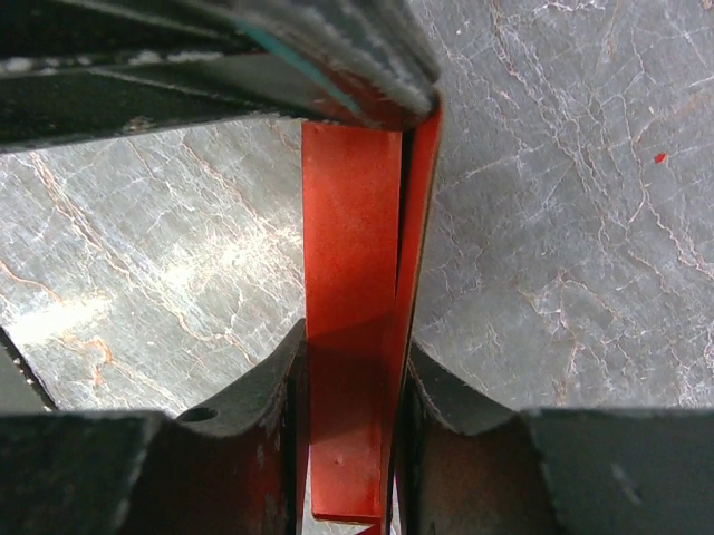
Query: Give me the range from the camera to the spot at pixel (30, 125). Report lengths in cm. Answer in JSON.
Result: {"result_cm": 6.2}
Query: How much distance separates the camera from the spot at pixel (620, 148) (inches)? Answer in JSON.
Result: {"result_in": 6.8}
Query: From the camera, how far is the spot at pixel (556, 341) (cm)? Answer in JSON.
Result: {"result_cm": 20.5}
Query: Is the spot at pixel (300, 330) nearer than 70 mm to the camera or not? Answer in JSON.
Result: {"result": false}
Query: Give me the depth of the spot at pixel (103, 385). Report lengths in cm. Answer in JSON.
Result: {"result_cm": 21.5}
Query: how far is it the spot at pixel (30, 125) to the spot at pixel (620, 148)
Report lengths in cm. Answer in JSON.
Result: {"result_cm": 19.2}
